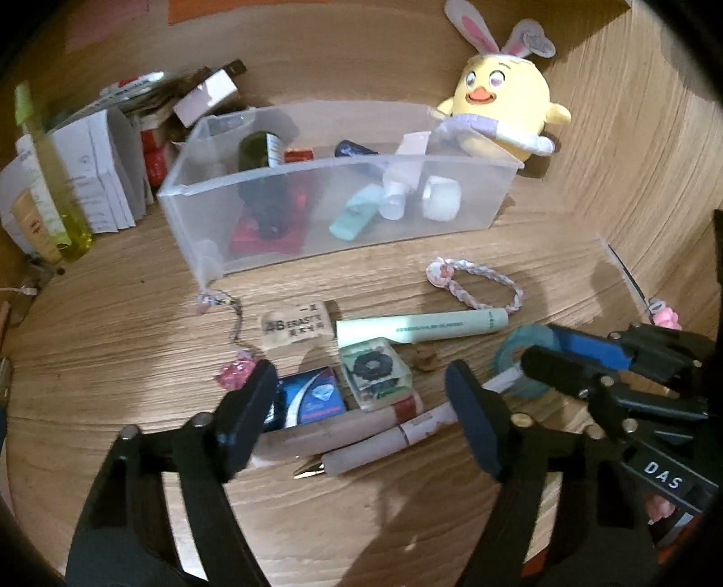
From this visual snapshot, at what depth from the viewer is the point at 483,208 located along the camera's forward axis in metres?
0.216

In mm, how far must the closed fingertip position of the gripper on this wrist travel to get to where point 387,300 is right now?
60

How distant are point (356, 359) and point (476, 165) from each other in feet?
0.512

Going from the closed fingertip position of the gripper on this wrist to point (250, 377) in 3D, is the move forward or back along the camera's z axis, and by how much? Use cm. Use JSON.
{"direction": "back", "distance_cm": 3.7}

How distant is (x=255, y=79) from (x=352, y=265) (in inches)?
11.97

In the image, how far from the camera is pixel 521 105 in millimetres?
247

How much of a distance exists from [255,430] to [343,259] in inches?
5.51

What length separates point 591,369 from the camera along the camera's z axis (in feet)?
0.294

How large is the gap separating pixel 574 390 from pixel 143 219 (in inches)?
14.65

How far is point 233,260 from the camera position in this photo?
0.565 feet

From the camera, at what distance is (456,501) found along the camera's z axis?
102mm

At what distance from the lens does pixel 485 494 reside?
10.4 cm

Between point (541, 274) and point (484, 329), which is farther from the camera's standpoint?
point (541, 274)

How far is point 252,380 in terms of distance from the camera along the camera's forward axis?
0.299 ft

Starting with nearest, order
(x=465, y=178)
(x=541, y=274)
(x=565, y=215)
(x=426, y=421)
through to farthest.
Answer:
(x=426, y=421) < (x=465, y=178) < (x=541, y=274) < (x=565, y=215)

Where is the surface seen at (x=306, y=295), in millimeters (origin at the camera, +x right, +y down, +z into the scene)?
(-35, 2, 176)

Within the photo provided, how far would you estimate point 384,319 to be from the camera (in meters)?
0.153

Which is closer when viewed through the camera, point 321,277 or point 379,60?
point 321,277

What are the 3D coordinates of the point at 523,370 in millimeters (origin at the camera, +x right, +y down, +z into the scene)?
(84, 41, 122)

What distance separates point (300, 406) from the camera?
0.124 m

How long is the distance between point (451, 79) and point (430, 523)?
0.527 meters

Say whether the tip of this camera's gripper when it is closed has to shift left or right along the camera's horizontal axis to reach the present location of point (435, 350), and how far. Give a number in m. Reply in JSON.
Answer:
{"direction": "right", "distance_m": 0.044}

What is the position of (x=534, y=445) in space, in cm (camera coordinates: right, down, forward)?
(4.8, 4.3, 5.8)

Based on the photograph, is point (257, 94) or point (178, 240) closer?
point (178, 240)

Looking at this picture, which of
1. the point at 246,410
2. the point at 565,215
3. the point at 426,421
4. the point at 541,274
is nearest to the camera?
the point at 246,410

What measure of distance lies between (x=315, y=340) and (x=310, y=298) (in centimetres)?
3.6

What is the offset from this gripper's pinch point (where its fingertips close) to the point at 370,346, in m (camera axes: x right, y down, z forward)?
(0.005, -0.007, 0.009)
